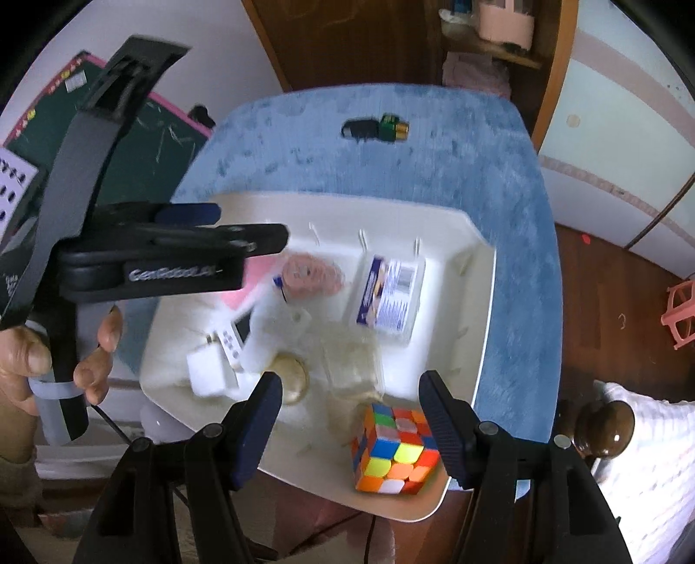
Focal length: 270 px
I need the 3D location of the blue-and-white barcode label in the camera's coordinate frame (x right, y down, z forward). What is it in cm?
(3.2, -0.9, 24.2)
